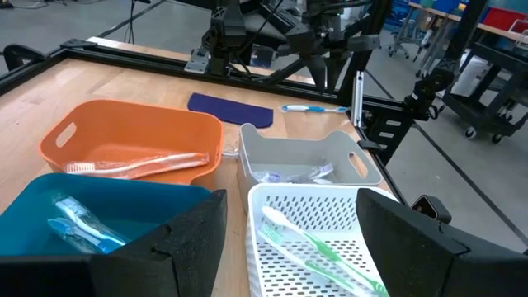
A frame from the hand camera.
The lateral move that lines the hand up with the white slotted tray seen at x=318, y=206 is 5 centimetres right.
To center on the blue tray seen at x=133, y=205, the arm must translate left.
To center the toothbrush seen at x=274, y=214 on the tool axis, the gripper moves 0 centimetres left and 12 centimetres down.
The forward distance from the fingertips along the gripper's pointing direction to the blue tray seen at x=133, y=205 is 17 centimetres.
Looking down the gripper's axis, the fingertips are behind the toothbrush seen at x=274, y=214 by 17 centimetres.
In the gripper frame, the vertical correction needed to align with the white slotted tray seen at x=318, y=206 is 12 centimetres down.
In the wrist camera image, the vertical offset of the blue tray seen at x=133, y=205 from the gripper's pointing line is 11 centimetres down.
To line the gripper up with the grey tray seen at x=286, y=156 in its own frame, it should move 2 centimetres right and 11 centimetres down.
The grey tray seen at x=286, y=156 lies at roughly 47 centimetres from the camera.
